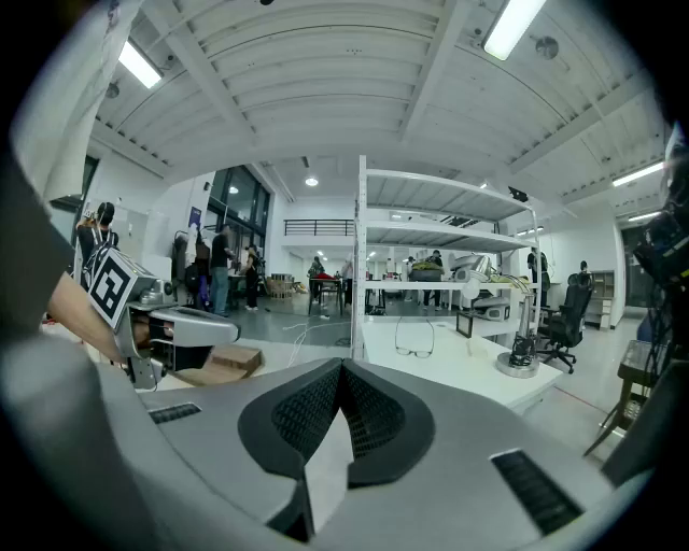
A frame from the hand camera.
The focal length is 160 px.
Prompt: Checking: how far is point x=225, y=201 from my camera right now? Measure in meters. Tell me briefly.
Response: From where the picture was taken, point x=225, y=201 is about 3.760 meters away.

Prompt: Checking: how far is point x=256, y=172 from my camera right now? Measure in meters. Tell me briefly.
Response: From where the picture was taken, point x=256, y=172 is about 4.681 meters away.

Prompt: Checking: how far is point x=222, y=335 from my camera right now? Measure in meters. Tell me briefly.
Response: From where the picture was taken, point x=222, y=335 is about 0.153 meters away.

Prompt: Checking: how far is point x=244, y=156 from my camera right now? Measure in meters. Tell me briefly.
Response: From where the picture was taken, point x=244, y=156 is about 1.707 meters away.

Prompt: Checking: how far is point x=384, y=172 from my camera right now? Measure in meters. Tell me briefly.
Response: From where the picture was taken, point x=384, y=172 is about 1.086 meters away.

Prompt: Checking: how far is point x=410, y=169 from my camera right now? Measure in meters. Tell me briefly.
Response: From where the picture was taken, point x=410, y=169 is about 4.105 meters away.

